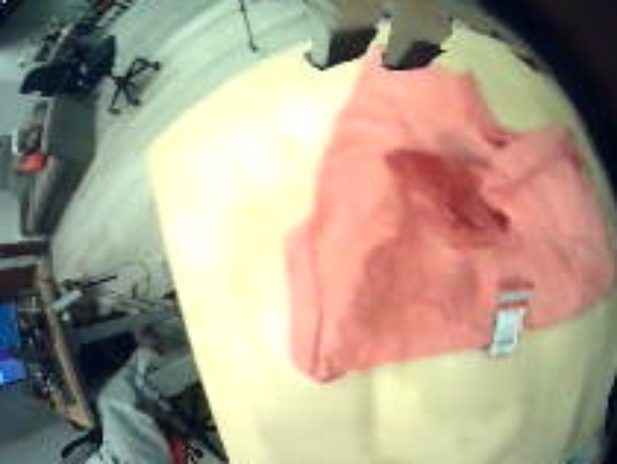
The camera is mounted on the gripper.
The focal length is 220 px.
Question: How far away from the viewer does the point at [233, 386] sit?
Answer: roughly 10 inches

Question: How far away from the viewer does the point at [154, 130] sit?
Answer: roughly 58 inches

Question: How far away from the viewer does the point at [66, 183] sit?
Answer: roughly 68 inches

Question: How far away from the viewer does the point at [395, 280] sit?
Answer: roughly 8 inches

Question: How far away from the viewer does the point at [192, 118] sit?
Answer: roughly 14 inches

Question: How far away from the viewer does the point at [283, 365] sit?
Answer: roughly 10 inches

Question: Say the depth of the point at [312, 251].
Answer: roughly 10 inches

